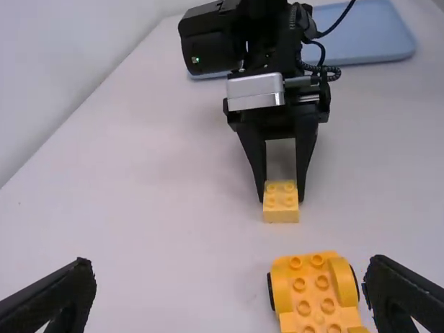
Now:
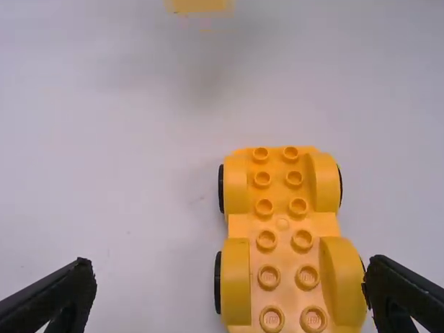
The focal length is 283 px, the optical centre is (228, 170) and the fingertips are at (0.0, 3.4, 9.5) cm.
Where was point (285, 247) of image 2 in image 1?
out of view
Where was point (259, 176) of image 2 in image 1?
[297, 281]
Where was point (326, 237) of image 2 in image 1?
[351, 328]
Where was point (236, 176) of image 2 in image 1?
[280, 282]
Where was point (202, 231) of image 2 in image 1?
[260, 326]
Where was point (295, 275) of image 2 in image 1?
out of view
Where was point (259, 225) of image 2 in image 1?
[303, 321]
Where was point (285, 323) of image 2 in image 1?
out of view
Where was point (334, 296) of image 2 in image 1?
out of view
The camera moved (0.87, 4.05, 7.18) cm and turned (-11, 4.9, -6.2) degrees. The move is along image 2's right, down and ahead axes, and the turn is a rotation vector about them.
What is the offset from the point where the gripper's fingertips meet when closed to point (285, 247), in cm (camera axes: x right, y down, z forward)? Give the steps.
Same point in image 1: out of view, so can't triangulate
Estimated depth ≈ 12.5 cm
Right of the camera = (x - centre x) × depth / focal length = (285 - 228) × 12.5 / 283 = 2.5 cm
Down from the camera = (y - centre y) × depth / focal length = (247 - 170) × 12.5 / 283 = 3.4 cm
From the fingertips = (right, down, depth) - fingertips = (2.5, 3.4, 12.5) - (0.0, 3.4, 9.5) = (2.5, 0.0, 3.0) cm
If I closed now, would that point be between the fingertips? no
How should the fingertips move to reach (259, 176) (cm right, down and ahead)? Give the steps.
Same point in image 1: (297, 281)
Lens distortion: small
With the camera's turn undone = (297, 281) rotated by (11, -4.9, 6.2) degrees = (260, 226)
Parallax in y = 226 - 176 = 50 px
Pixels from centre = 226 - 170 = 56 px
Depth = (focal length × move down - pixels from centre × move ahead) / parallax = (283 × 4.05 - 56 × 7.18) / 50 = (1146.15 - 402.08) / 50 = 744.07 / 50 = 14.9 cm
Right of the camera = (x - centre x) × depth / focal length = (259 - 228) × 14.9 / 283 = 1.6 cm
Down from the camera = (y - centre y) × depth / focal length = (176 - 170) × 14.9 / 283 = 0.3 cm
From the fingertips = (right, down, depth) - fingertips = (1.6, 0.3, 14.9) - (0.0, 3.4, 9.5) = (1.6, -3.1, 5.4) cm
If I closed now, would that point be between the fingertips? no
